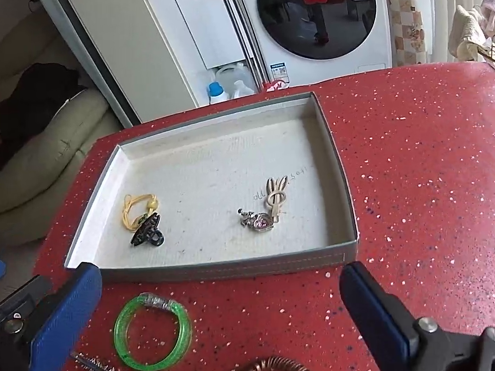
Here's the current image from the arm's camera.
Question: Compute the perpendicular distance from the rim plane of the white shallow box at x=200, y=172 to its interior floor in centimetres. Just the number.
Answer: 3.2

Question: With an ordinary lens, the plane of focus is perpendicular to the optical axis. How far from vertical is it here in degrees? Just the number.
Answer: 45

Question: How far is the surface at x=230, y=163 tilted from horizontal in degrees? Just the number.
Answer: 2

